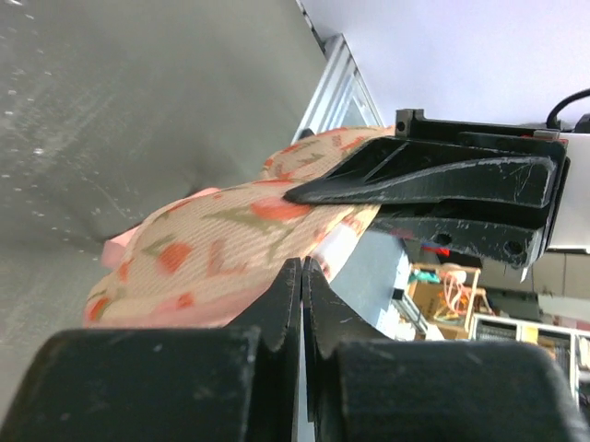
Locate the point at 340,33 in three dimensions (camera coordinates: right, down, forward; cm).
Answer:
(7.4, -34.1, 64.8)

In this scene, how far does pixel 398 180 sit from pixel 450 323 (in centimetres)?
305.1

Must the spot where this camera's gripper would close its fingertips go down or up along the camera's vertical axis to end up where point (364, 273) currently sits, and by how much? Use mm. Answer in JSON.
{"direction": "down", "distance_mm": 90}

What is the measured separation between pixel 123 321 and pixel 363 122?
0.661 metres

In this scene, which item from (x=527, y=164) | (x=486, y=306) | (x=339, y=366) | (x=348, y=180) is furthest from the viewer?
(x=486, y=306)

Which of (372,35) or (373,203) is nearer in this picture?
(373,203)

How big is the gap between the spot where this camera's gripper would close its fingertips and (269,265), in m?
0.013

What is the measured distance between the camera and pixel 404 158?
0.682 feet

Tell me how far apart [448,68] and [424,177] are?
578 millimetres

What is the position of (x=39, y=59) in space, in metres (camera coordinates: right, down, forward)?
(-0.201, -0.126, 0.275)

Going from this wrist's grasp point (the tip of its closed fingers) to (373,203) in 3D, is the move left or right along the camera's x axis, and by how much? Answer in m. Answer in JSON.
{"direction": "right", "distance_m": 0.036}

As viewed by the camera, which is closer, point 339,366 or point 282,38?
point 339,366

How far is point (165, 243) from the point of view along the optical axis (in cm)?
17.8

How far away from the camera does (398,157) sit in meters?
0.206

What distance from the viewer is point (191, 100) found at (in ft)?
1.285

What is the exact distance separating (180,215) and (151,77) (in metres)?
0.228

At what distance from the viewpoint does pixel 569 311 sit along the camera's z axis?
3.771 meters

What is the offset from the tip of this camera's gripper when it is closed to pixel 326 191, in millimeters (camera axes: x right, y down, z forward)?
(13, -34, 32)

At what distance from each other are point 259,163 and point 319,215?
0.328 m

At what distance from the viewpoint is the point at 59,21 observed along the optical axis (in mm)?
285

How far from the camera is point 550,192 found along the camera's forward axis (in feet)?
0.532

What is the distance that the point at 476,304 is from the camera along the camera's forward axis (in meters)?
3.506

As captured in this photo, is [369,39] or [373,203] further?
[369,39]

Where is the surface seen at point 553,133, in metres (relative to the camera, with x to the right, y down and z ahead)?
(0.119, -0.042, 0.167)

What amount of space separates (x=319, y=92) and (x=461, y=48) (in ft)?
0.835

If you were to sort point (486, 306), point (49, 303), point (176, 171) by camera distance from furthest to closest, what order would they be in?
point (486, 306)
point (176, 171)
point (49, 303)

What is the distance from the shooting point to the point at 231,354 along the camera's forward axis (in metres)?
0.033
